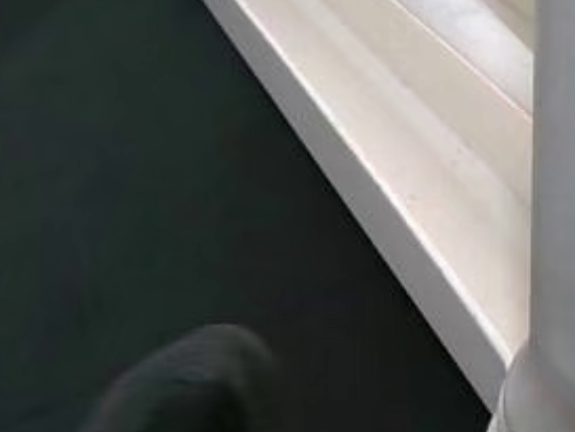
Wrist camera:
How far is the point at (207, 369) from me, looking through this camera (cm)?
Answer:
about 8.6 cm
How far is the point at (559, 371) from me, looking through this camera (cm)?
Answer:
about 11.4 cm
How far is the point at (327, 266) from me, looking through this camera (cm)?
Answer:
about 25.1 cm
How far is the point at (352, 201) from me, looking through this camera (cm)?
Answer:
about 25.5 cm
How far is the point at (222, 180) from me, looking through this camera (cm)?
Answer:
about 30.3 cm
How far is the point at (276, 260) from me, looking through this camera (cm)?
Answer:
about 26.0 cm
Checking: how far is the point at (125, 45) from the point at (222, 180) (cm)?
Answer:
about 13.6 cm
